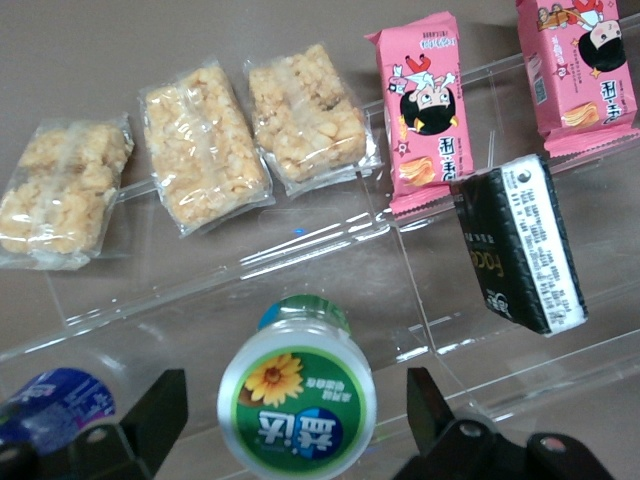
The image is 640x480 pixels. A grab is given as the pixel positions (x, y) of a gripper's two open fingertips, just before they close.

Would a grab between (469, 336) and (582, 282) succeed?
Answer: Yes

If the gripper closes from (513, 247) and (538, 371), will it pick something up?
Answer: No

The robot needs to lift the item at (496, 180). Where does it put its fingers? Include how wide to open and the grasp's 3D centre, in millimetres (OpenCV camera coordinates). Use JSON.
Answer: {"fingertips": [[430, 256], [576, 217]], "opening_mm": 75, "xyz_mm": [87, -2, 186]}

